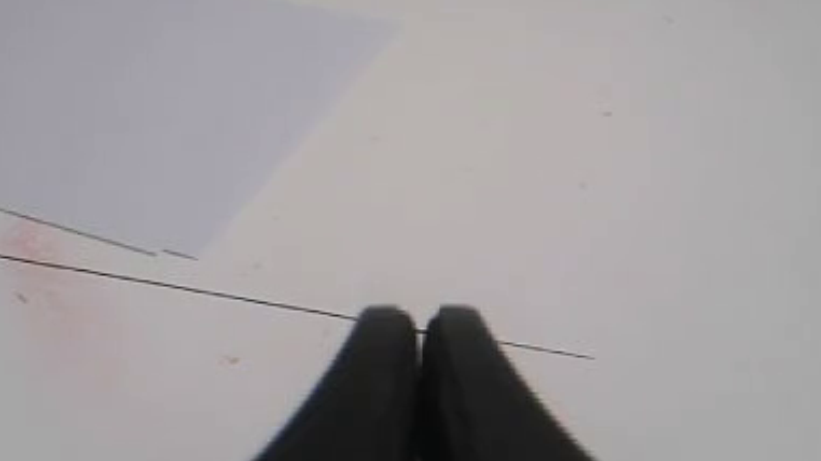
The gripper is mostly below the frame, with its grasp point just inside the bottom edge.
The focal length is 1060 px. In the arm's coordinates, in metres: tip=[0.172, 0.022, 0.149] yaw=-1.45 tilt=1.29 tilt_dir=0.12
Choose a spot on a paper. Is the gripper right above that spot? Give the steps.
Paper: pixel (72, 93)
Spot straight below the gripper: below the picture
Gap right in the picture ≈ -0.152 m
Gap up in the picture ≈ 0.341 m
Picture right, in the arm's axes = (cos(yaw), sin(yaw)) = (cos(-1.45), sin(-1.45)) = (0.121, -0.993)
Picture up, in the arm's axes = (-sin(yaw), cos(yaw)) = (0.993, 0.121)
Move = gap right × picture right + gap up × picture up = -0.152 × (0.121, -0.993) + 0.341 × (0.993, 0.121) = (0.320, 0.192) m
New position = tip + move = (0.172, 0.022) + (0.320, 0.192) = (0.492, 0.214) m
Length of the move = √(0.320² + 0.192²) = 0.373 m
Lined up (within 0.02 m)? 0.373 ≥ 0.02, so no
